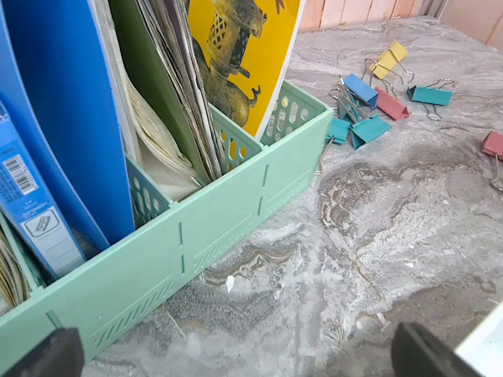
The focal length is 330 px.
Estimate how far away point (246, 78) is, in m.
0.30
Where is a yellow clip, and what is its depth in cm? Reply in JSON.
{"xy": [394, 55], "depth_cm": 47.7}
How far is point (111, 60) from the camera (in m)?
0.17
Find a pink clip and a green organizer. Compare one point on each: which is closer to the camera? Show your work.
Pink clip: at (388, 102), depth ≈ 43.1 cm
Green organizer: at (99, 301), depth ≈ 18.9 cm
Compare the depths: 18.9 < 43.1
Answer: green organizer
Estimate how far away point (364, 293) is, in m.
0.26
